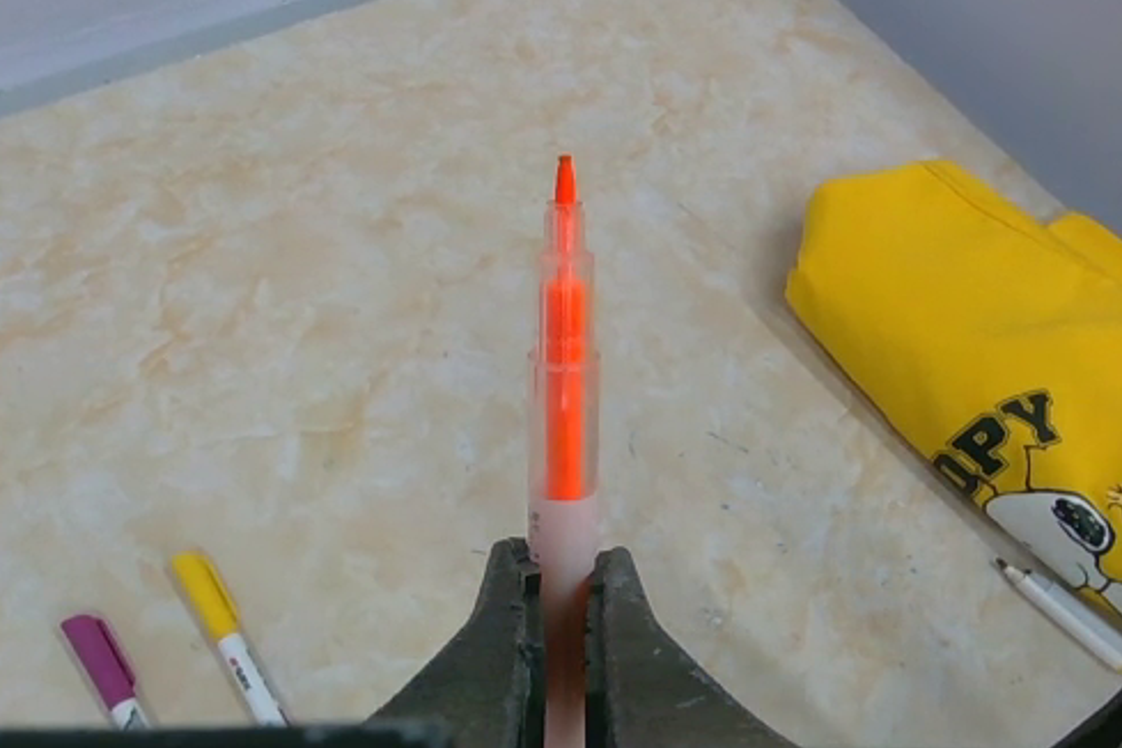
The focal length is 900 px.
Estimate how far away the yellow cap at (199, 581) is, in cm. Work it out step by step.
Physical span ≈ 3.9 cm
Edges: (184, 553), (228, 631)
Apparent span = sqrt((228 - 184)^2 + (631 - 553)^2) = 90 px
Distance = focal length * physical span / apparent span = 900 * 3.9 / 90 = 39.0 cm
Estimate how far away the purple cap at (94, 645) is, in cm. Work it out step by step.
Physical span ≈ 3.9 cm
Edges: (78, 615), (124, 698)
Apparent span = sqrt((124 - 78)^2 + (698 - 615)^2) = 95 px
Distance = focal length * physical span / apparent span = 900 * 3.9 / 95 = 36.9 cm
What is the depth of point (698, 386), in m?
0.499
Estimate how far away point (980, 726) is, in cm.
44.5
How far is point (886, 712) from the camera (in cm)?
43.7
